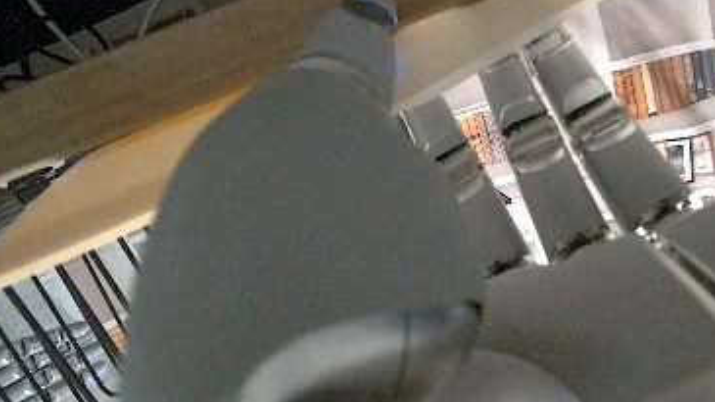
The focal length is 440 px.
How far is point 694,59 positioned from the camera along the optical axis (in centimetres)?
73.2

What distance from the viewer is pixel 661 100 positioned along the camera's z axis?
2.519 ft

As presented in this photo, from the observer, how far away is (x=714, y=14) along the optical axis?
2.230 ft

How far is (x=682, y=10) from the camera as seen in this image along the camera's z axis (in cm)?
70.3

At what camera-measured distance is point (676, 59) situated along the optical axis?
74.3cm
